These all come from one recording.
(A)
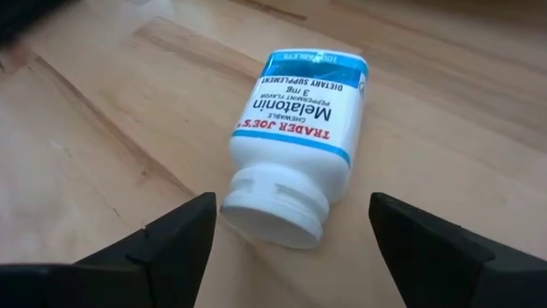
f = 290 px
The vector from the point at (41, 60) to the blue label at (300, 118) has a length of 10 in.
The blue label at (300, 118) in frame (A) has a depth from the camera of 4 in.
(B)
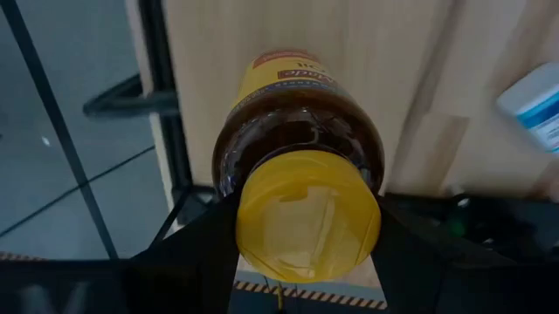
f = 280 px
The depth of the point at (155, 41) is 10 in.
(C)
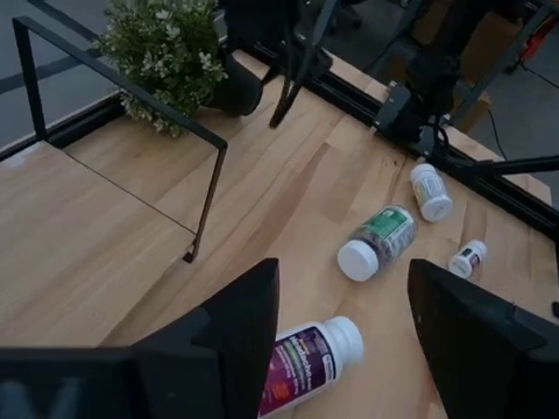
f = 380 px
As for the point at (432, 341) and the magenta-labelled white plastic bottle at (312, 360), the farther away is the magenta-labelled white plastic bottle at (312, 360).
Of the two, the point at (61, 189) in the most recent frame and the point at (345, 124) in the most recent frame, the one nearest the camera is the point at (61, 189) in the most recent frame.
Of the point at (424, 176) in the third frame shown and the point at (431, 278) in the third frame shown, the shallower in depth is the point at (431, 278) in the third frame shown.
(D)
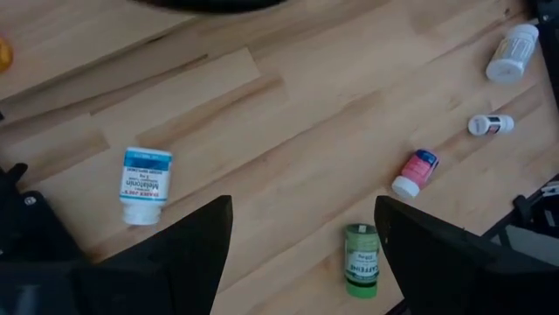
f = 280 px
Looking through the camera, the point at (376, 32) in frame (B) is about 8 in away.
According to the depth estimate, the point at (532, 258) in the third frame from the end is 10 in from the camera.
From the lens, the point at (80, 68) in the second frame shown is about 46 in away.
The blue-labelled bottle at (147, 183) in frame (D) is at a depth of 12 in.
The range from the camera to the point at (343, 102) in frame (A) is 5 in.
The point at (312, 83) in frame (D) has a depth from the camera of 16 in.
